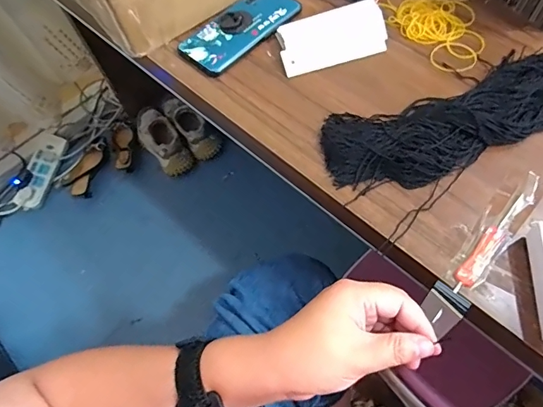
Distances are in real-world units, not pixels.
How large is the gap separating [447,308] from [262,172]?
965 mm

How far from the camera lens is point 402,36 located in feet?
1.653

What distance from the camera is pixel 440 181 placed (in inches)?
16.11

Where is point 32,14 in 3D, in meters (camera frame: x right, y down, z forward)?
(-0.634, -0.503, 1.135)

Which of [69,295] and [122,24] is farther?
[69,295]

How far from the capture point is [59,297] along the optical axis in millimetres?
1222

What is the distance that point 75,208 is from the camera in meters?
1.302

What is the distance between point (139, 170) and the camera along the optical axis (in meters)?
1.325

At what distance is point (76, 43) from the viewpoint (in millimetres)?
1256

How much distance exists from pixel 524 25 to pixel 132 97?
1240mm

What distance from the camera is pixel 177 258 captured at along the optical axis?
1242 mm

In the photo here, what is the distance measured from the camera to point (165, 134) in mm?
1300

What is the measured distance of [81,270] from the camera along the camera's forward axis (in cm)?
122.4

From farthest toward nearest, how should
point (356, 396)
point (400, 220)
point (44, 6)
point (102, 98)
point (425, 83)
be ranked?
1. point (102, 98)
2. point (44, 6)
3. point (356, 396)
4. point (425, 83)
5. point (400, 220)

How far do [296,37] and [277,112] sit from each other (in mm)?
98

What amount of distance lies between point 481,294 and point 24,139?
141.6 cm

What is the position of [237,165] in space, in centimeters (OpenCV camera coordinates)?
(-10.5, -12.1, 131.3)

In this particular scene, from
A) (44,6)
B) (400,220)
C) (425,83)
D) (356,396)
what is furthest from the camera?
(44,6)

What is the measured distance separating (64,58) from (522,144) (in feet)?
4.173

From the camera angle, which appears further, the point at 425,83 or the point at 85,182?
the point at 85,182

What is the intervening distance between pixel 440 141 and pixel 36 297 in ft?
3.961

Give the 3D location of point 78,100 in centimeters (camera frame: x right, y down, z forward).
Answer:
(-66.0, -35.6, 146.5)

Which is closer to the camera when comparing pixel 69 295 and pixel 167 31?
pixel 167 31
